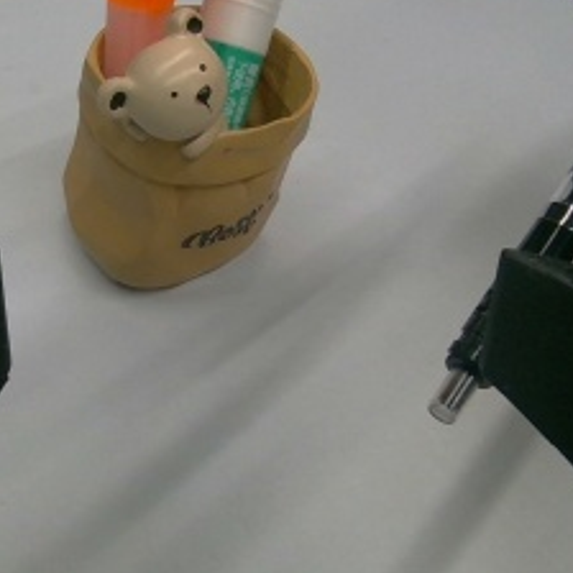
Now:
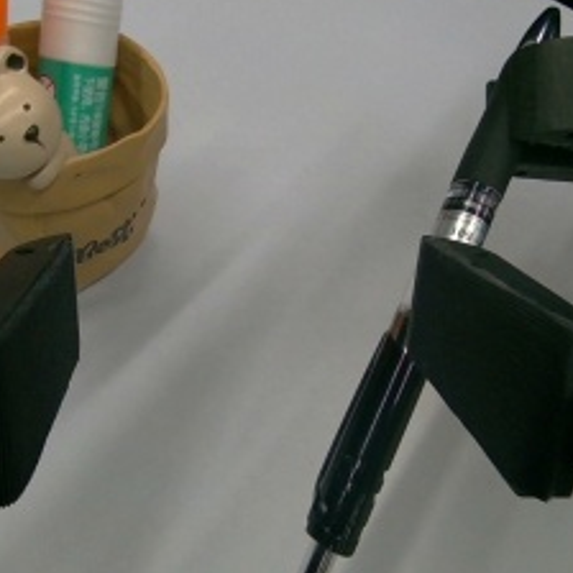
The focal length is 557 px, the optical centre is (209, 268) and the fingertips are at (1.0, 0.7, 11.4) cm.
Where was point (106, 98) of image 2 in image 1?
[253, 85]
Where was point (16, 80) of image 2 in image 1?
[193, 42]
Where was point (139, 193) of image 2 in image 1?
[270, 185]
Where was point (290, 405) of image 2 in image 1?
[395, 425]
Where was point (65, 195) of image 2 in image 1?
[209, 169]
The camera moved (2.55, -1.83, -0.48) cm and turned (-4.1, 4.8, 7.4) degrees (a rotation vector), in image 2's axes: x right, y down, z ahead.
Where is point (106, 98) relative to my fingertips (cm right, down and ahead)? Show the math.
Same point in image 1: (253, 85)
Lens distortion: small
With the camera's turn undone = (253, 85) rotated by (4.1, -4.8, -7.4) degrees = (180, 39)
Parallax in x = 180 − 106 = 74 px
Pixels from centre = 180 − 209 = -29 px
Depth = (focal length × move right − pixels from centre × move ahead) ÷ parallax = (557 × 2.55 − (-29) × (-0.48)) ÷ 74 = (1420.35 − 13.92) ÷ 74 = 1406.43 ÷ 74 = 19.0 cm
Right of the camera = (x − centre x) × depth ÷ focal length = (106 − 209) × 19.0 ÷ 557 = -3.5 cm
Down from the camera = (y − centre y) × depth ÷ focal length = (98 − 268) × 19.0 ÷ 557 = -5.8 cm
Offset = (right, down, depth) − fingertips = (-3.5, -5.8, 19.0) − (1.0, 0.7, 11.4) = (-4.5, -6.5, 7.6) cm
Between the fingers? no
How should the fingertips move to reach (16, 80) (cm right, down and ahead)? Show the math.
Same point in image 1: (193, 42)
Lens distortion: small
With the camera's turn undone = (193, 42) rotated by (4.1, -4.8, -7.4) degrees = (112, -1)
Parallax in x = 112 − 16 = 96 px
Pixels from centre = 112 − 209 = -97 px
Depth = (focal length × move right − pixels from centre × move ahead) ÷ parallax = (557 × 2.55 − (-97) × (-0.48)) ÷ 96 = (1420.35 − 46.56) ÷ 96 = 1373.79 ÷ 96 = 14.3 cm
Right of the camera = (x − centre x) × depth ÷ focal length = (16 − 209) × 14.3 ÷ 557 = -5.0 cm
Down from the camera = (y − centre y) × depth ÷ focal length = (80 − 268) × 14.3 ÷ 557 = -4.8 cm
Offset = (right, down, depth) − fingertips = (-5.0, -4.8, 14.3) − (1.0, 0.7, 11.4) = (-6.0, -5.5, 2.9) cm
Between the fingers? no
